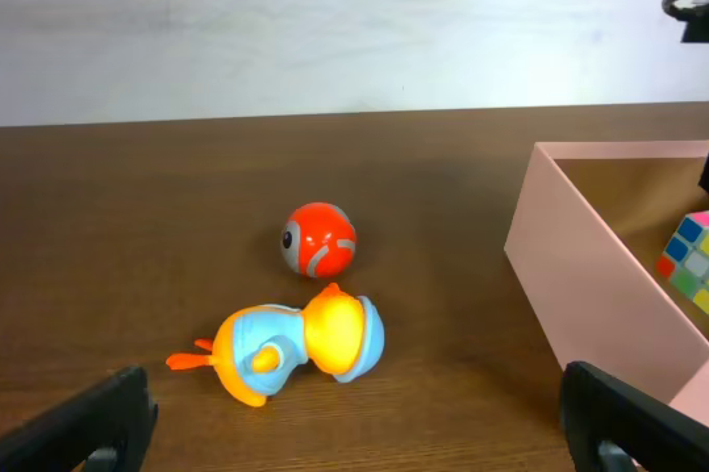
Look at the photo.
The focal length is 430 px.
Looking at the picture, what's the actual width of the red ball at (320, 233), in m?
0.055
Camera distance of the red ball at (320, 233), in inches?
12.2
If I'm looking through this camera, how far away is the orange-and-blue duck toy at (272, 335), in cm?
23.7
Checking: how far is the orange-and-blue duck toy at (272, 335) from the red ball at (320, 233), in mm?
95
